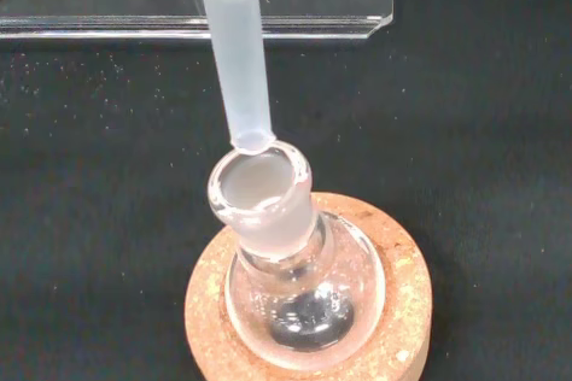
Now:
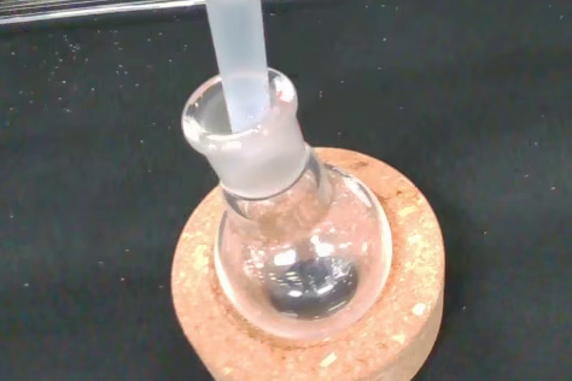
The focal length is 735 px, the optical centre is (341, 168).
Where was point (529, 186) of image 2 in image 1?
[520, 245]
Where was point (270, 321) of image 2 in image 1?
[269, 351]
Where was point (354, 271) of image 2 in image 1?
[349, 312]
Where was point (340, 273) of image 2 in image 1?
[336, 313]
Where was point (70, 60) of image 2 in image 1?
[113, 80]
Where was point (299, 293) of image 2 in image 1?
[297, 329]
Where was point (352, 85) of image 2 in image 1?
[369, 131]
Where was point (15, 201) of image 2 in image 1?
[51, 209]
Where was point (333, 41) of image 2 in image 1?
[356, 87]
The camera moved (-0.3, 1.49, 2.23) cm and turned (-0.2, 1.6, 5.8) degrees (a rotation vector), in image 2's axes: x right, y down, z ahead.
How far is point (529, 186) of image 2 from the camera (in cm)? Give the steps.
In image 1: (520, 245)
Lens distortion: small
With the camera's turn undone = (520, 245) rotated by (0.2, -1.6, -5.8) degrees = (505, 225)
Parallax in y = 225 - 186 = 39 px
Pixels from centre = 225 - 168 = 57 px
Depth = (focal length * move down - pixels from centre * move ahead) / parallax = (735 * 1.49 - 57 * 2.23) / 39 = (1095.15 - 127.11) / 39 = 968.04 / 39 = 24.8 cm
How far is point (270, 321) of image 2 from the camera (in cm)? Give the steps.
In image 1: (269, 351)
Lens distortion: small
With the camera's turn undone = (269, 351) rotated by (0.2, -1.6, -5.8) degrees = (267, 356)
Parallax in y = 356 - 321 = 35 px
Pixels from centre = 356 - 168 = 188 px
Depth = (focal length * move down - pixels from centre * move ahead) / parallax = (735 * 1.49 - 188 * 2.23) / 35 = (1095.15 - 419.24) / 35 = 675.91 / 35 = 19.3 cm
